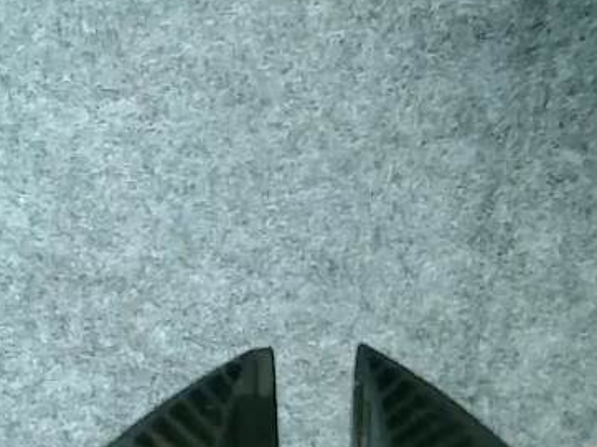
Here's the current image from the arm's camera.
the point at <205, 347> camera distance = 250 millimeters
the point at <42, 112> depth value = 241 millimeters
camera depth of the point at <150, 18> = 227 millimeters
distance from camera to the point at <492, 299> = 225 millimeters
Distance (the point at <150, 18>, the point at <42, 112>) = 48 millimeters
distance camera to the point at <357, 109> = 220 millimeters
